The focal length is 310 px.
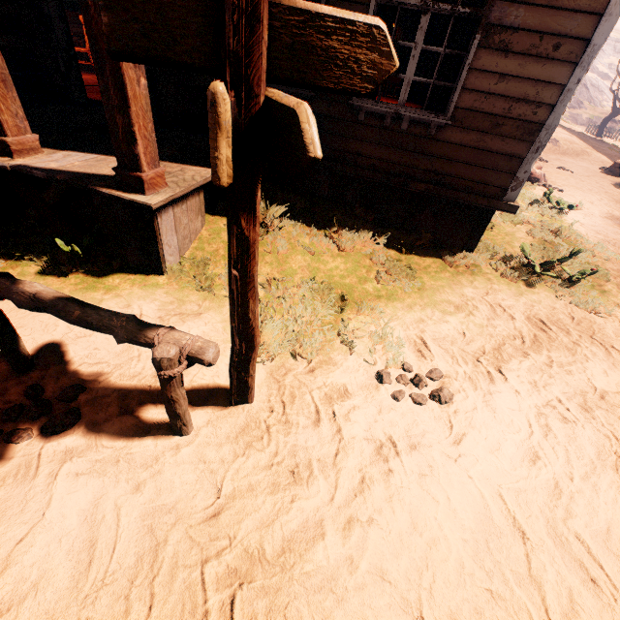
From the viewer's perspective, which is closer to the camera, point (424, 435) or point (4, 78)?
point (424, 435)

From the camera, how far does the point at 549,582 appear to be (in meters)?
1.97

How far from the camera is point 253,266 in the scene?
69.6 inches

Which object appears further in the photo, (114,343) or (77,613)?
(114,343)

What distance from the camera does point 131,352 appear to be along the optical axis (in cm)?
288

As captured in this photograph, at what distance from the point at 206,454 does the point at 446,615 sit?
5.77 feet

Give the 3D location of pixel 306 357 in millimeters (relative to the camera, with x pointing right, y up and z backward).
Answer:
(-34, -479, -3100)

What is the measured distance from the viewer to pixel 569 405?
3146 millimetres

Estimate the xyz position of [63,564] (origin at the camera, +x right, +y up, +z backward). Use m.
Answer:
(-1.37, -1.42, -1.73)

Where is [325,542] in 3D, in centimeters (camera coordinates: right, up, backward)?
(10, -147, -196)

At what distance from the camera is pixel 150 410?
2480 mm

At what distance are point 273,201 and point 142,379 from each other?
3.65 m

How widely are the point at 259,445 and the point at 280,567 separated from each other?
0.76 m

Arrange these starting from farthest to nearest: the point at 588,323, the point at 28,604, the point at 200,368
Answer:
the point at 588,323
the point at 200,368
the point at 28,604

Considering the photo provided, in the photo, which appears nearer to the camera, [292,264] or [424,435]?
[424,435]

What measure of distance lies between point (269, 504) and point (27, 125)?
15.3 ft

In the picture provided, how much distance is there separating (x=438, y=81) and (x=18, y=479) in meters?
5.99

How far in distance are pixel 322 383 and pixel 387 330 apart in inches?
44.3

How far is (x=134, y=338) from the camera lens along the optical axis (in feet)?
6.40

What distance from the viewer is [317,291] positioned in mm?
3934

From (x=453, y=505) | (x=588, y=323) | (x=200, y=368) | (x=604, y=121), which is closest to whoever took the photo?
(x=453, y=505)

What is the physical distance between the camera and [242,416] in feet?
8.41

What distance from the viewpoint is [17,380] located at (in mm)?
2518
